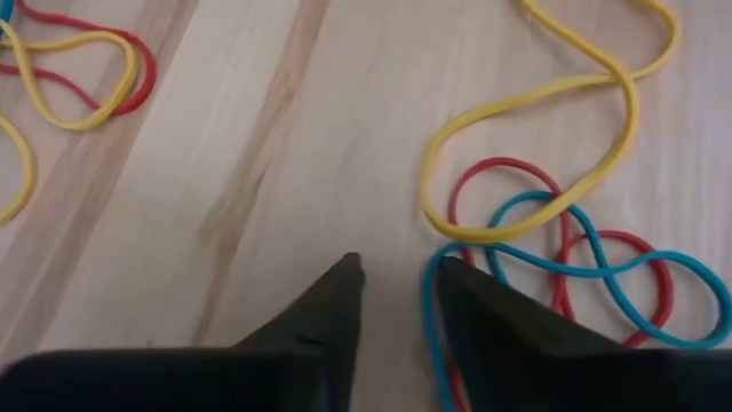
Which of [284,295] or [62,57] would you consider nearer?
[284,295]

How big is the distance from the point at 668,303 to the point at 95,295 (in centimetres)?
16.7

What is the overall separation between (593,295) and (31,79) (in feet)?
0.64

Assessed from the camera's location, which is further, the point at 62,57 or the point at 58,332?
the point at 62,57

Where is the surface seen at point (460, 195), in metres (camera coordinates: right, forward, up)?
(0.028, 0.114, 0.004)

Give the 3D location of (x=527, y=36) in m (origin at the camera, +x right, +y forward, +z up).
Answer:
(0.054, 0.126, 0.059)

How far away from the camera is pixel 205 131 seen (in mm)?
122

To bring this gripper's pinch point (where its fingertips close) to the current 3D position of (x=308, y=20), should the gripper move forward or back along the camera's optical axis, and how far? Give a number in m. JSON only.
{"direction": "forward", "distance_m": 0.022}

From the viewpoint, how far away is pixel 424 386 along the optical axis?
102 mm

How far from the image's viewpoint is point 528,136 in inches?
4.63

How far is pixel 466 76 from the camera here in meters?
0.12

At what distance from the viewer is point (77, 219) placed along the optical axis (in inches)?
4.60

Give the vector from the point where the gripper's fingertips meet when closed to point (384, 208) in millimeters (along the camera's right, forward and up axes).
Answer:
(-6, 5, 18)

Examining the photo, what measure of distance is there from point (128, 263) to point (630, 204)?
154 mm

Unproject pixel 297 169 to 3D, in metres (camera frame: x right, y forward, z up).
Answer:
(-0.023, 0.118, 0.012)

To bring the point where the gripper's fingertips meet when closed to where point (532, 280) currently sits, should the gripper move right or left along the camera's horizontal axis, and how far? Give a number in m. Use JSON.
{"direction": "right", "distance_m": 0.037}

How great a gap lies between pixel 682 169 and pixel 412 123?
84mm

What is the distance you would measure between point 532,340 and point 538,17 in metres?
0.11

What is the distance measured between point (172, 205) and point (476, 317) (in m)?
0.10

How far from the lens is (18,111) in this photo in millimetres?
127

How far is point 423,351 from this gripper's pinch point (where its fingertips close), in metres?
0.02

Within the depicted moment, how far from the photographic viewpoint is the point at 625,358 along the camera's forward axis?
41 mm

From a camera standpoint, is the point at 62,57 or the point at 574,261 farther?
the point at 62,57

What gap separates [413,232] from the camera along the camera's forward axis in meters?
0.11

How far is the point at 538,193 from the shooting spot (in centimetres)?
11.2
